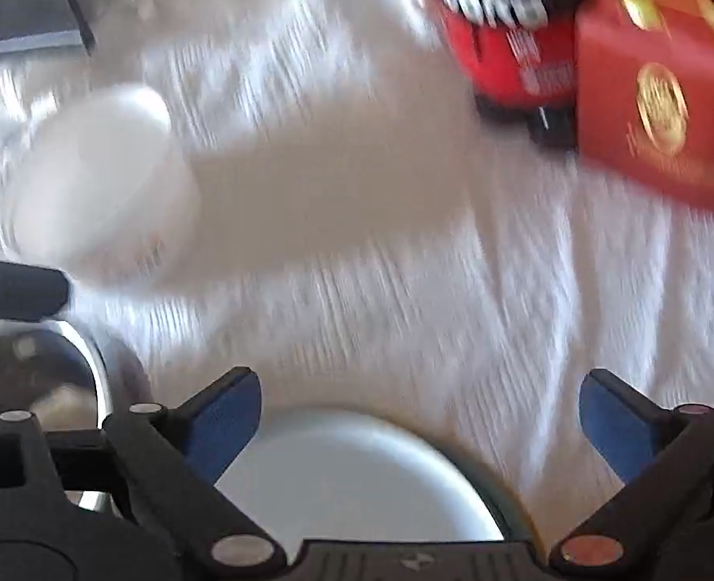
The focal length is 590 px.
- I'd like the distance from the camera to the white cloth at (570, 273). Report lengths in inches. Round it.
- Approximately 12 inches
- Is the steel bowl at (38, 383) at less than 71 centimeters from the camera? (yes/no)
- Yes
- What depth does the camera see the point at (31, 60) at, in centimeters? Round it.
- Approximately 46 centimeters
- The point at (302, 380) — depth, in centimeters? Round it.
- Approximately 32 centimeters
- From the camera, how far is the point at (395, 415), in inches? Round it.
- Approximately 12 inches
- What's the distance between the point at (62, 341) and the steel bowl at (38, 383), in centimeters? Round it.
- Approximately 5 centimeters
